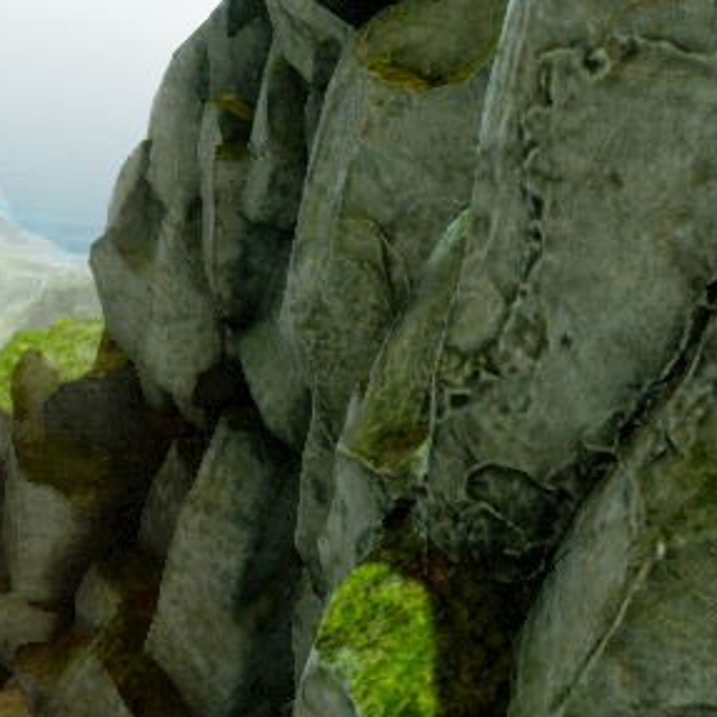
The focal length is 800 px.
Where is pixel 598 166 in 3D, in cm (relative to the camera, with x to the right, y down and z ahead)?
(94, -76, 297)

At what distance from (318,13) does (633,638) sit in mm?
8250

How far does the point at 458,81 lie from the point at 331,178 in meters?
1.35

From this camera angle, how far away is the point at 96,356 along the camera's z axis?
730 inches

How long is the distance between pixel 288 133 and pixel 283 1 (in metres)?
2.59

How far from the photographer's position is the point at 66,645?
716 inches

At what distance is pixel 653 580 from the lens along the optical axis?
256cm

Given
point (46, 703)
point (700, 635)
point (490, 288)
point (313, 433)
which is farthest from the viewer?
point (46, 703)

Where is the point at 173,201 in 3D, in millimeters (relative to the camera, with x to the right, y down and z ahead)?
(-3127, -2853, 15152)

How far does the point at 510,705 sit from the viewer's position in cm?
309

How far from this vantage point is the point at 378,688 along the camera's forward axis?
3.23 m

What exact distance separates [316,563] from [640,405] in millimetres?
5336

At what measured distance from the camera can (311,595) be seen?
8.58m

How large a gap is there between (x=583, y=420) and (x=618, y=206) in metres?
0.88

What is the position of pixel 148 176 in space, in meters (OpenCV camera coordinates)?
(-3.64, -3.37, 15.55)

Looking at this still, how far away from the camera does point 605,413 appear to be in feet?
10.1

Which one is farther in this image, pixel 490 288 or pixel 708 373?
pixel 490 288

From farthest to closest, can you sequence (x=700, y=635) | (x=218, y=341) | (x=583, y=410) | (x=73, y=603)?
1. (x=73, y=603)
2. (x=218, y=341)
3. (x=583, y=410)
4. (x=700, y=635)

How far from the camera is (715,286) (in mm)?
2739

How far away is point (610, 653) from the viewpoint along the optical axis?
8.68 ft

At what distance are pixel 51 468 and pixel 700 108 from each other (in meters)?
17.1

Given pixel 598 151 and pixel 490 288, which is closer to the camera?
pixel 598 151

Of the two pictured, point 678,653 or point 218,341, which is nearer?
point 678,653
